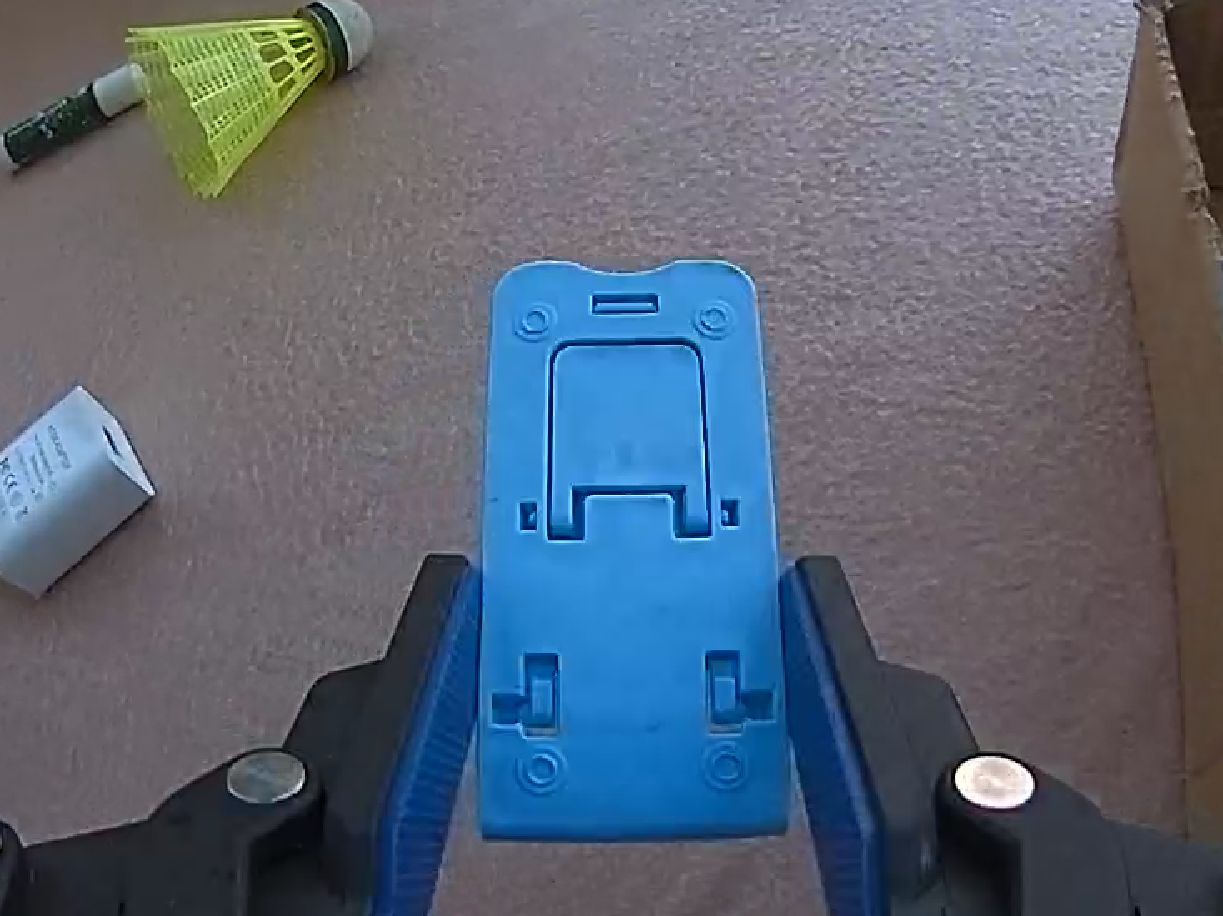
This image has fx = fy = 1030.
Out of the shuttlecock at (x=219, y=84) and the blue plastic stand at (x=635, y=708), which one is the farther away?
the shuttlecock
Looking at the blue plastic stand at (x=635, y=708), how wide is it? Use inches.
about 1.4 in
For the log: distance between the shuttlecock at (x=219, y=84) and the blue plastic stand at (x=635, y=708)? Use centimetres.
about 24.3 cm
